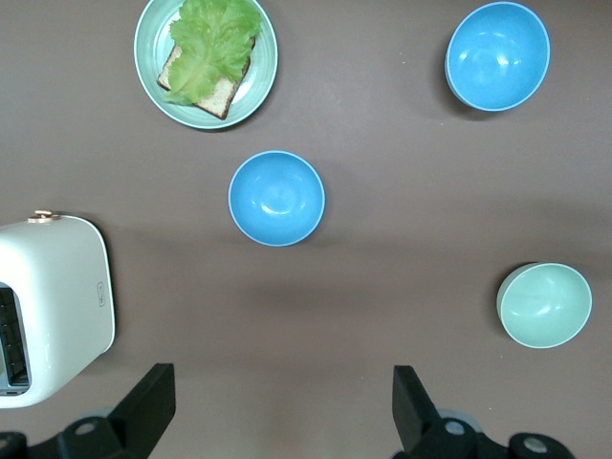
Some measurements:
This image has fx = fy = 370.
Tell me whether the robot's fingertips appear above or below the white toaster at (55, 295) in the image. The robot's fingertips appear below the white toaster at (55, 295) in the image.
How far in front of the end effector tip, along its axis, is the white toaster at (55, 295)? 29.6 cm from the fingertips.
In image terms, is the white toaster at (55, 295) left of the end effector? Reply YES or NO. YES.
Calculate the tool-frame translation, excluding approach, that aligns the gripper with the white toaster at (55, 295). Shift 31.0 cm left and 4.3 cm down.
